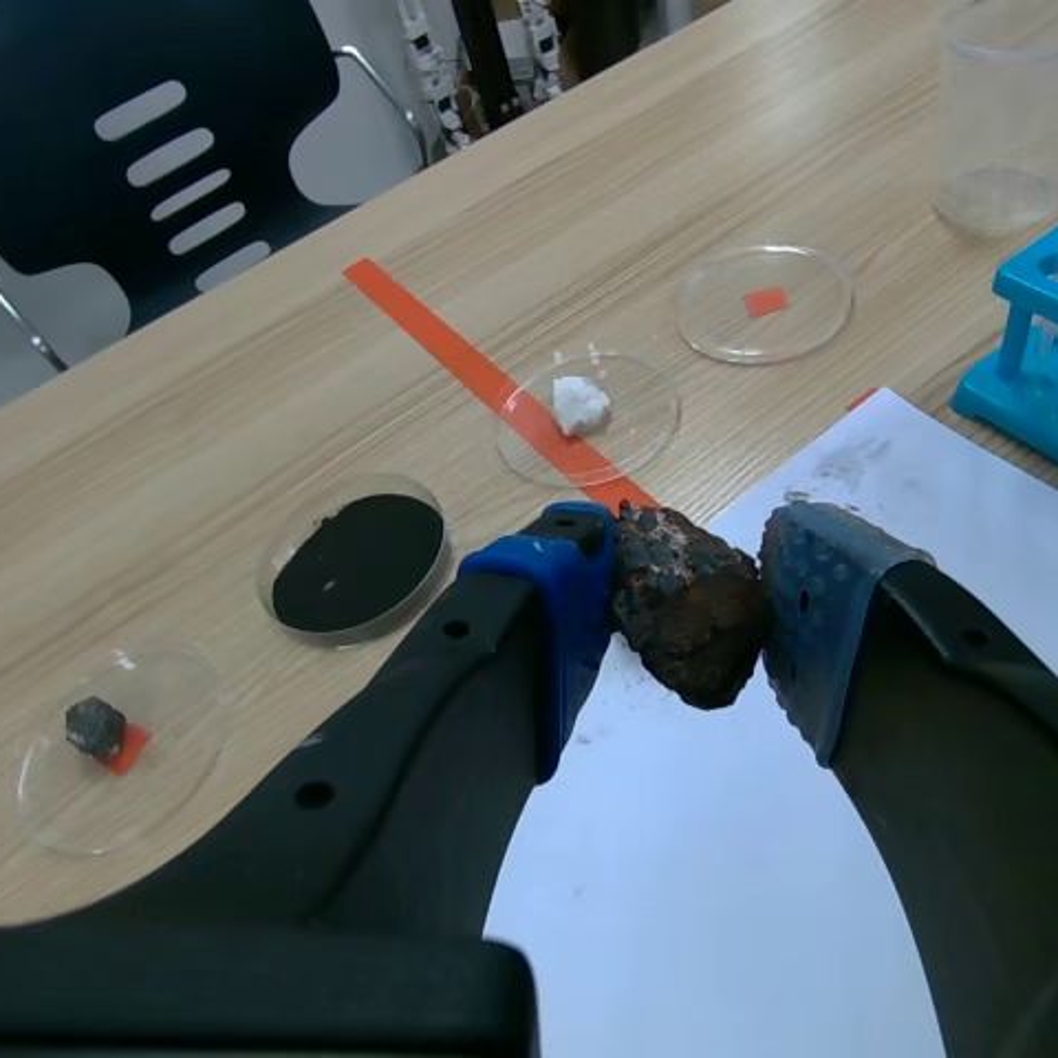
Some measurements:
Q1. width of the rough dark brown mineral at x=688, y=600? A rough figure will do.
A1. 27 mm.

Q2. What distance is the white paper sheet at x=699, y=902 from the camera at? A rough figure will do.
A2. 281 mm.

